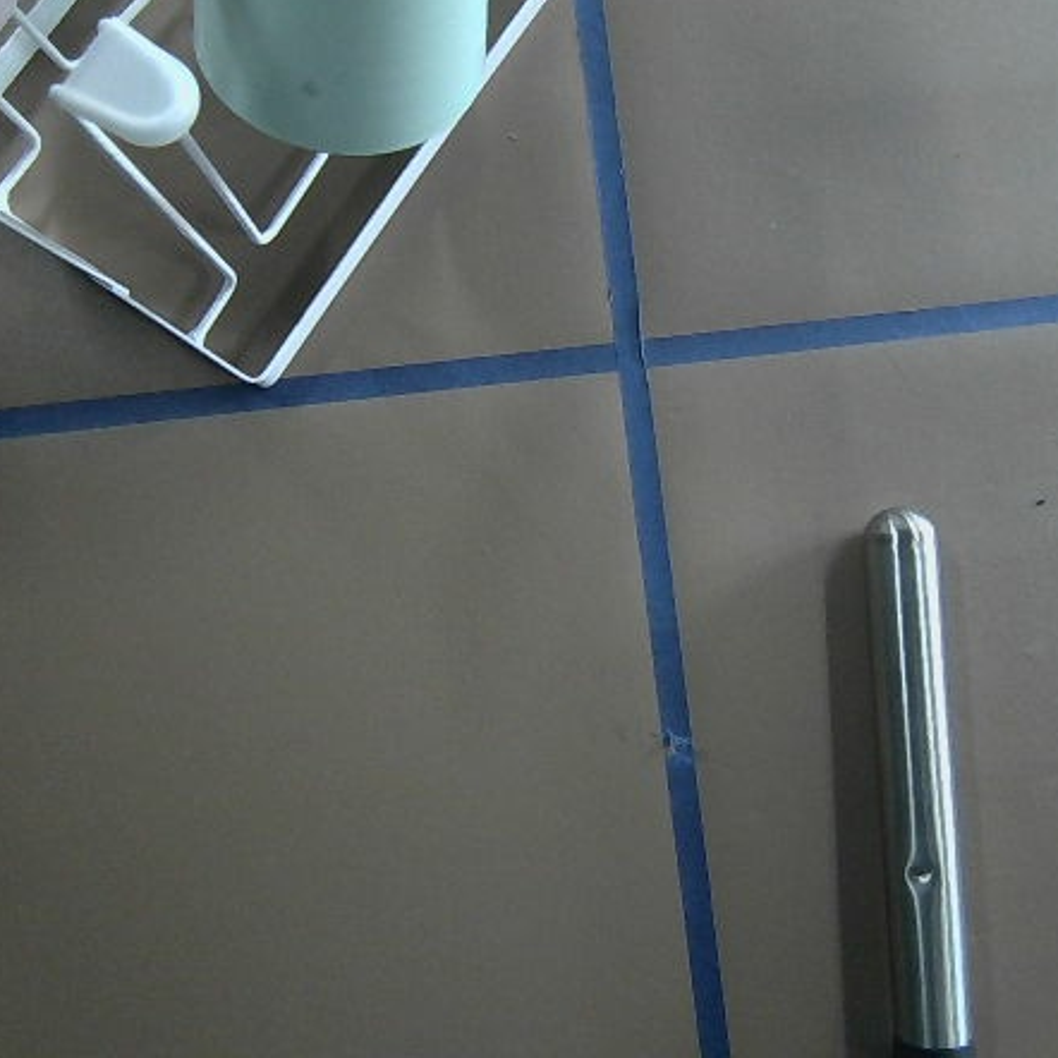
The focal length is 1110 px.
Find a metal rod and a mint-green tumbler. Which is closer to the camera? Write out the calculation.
Metal rod: pixel (927, 920), depth ≈ 36.0 cm
Mint-green tumbler: pixel (343, 17), depth ≈ 25.1 cm
Depths: 25.1 < 36.0
Answer: mint-green tumbler
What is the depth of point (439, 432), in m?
0.37
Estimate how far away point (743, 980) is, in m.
0.37
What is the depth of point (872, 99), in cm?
38.8
